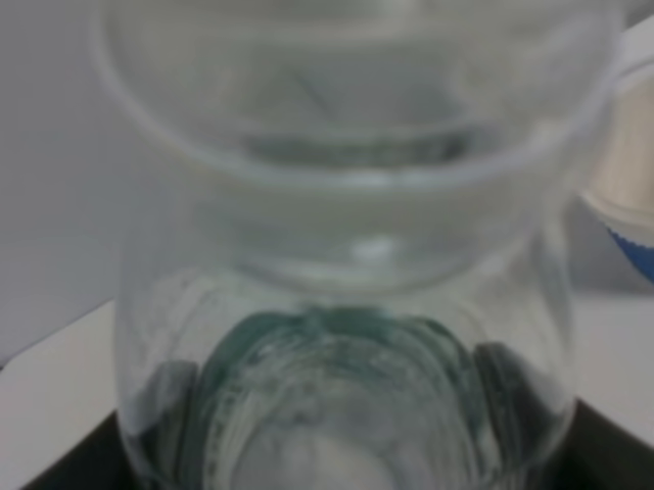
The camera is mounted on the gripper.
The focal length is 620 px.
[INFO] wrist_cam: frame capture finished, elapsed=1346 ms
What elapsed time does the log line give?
1346 ms

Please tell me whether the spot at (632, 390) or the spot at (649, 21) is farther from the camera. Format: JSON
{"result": "spot at (649, 21)"}

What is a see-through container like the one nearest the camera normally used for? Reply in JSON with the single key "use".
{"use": "holding liquids or other contents"}

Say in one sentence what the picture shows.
The picture shows a blurry close-up of a transparent container in front of a gripper, with a pale surface and part of a whitish and blue object behind it.

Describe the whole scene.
A clear, rounded container fills most of the view, very close to the camera and out of focus, with dark gripper parts at the bottom edge. Behind it are a pale surface and a plain grey background. At the right edge, part of a whitish object with a blue section at its bottom can be seen.

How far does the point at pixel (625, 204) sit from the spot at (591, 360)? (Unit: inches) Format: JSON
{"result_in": 3}

